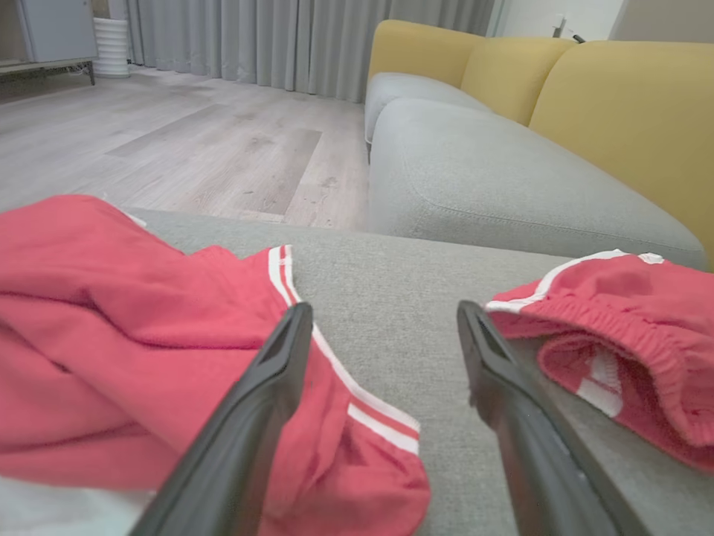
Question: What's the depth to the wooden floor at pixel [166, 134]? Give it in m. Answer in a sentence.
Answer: Looking through the camera, the wooden floor at pixel [166, 134] is about 1.70 m away.

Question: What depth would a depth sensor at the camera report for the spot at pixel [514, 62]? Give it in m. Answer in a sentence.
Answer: In this image, the depth of the spot at pixel [514, 62] is roughly 1.63 m.

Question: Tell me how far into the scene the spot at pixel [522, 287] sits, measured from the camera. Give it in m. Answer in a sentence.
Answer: In this image, the depth of the spot at pixel [522, 287] is roughly 0.22 m.

